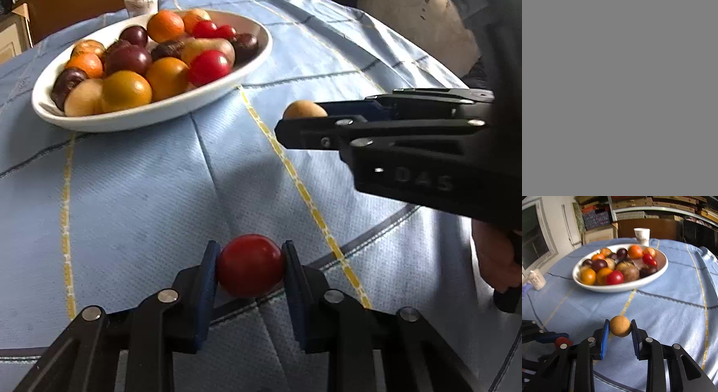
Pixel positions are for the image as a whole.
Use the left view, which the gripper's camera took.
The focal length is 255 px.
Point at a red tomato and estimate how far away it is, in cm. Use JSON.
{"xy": [250, 264], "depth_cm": 10.2}
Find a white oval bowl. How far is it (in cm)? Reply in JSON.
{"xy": [171, 108], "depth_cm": 15.6}
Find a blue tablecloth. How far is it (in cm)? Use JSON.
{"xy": [129, 204], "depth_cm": 14.8}
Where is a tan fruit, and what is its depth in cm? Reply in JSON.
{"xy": [303, 109], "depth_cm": 14.8}
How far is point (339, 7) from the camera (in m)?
0.415
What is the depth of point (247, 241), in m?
0.108
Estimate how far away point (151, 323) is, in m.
0.062
